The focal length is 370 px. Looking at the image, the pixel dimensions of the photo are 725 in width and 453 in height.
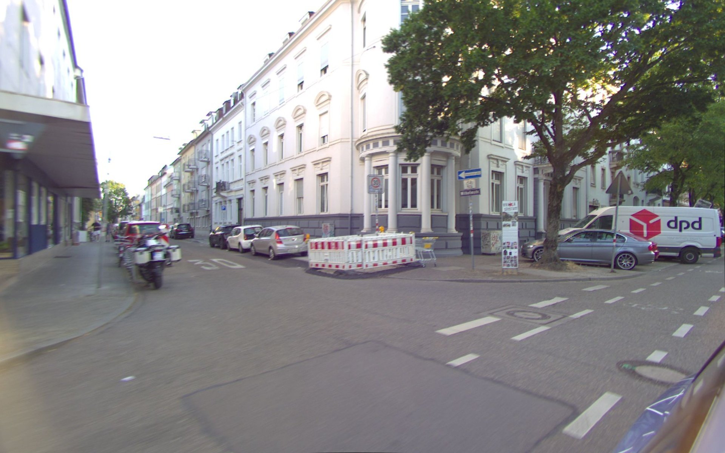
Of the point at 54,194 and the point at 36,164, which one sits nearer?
the point at 36,164

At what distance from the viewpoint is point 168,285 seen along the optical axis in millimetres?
9745

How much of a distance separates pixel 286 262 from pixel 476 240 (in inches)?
364

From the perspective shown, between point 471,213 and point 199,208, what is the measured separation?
3437 centimetres

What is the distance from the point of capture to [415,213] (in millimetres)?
16472

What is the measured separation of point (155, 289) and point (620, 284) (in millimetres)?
12071

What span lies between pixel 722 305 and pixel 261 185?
26.6m

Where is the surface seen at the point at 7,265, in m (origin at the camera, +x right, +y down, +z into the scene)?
(-8.76, 1.06, 9.37)

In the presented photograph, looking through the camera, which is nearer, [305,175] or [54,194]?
[54,194]

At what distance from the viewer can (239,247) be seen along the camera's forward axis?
21.6 metres

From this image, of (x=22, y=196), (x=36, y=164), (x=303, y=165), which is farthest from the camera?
(x=303, y=165)

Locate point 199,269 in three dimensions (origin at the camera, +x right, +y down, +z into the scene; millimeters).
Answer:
(-5519, 1595, 13121)

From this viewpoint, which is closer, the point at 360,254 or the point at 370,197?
the point at 360,254

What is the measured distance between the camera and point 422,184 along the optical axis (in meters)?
16.6

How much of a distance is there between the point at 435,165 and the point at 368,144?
322 cm

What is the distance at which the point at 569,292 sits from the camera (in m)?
8.48

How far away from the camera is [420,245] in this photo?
52.9 feet

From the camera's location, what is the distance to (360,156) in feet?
60.4

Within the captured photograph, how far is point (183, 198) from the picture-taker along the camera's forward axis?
57411mm

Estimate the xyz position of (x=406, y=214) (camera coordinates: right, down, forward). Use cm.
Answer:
(216, -30, 1651)

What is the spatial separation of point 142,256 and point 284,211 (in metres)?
16.7

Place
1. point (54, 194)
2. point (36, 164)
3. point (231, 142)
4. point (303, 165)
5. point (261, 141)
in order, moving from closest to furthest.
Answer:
point (36, 164) < point (54, 194) < point (303, 165) < point (261, 141) < point (231, 142)

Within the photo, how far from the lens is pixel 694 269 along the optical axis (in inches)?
546
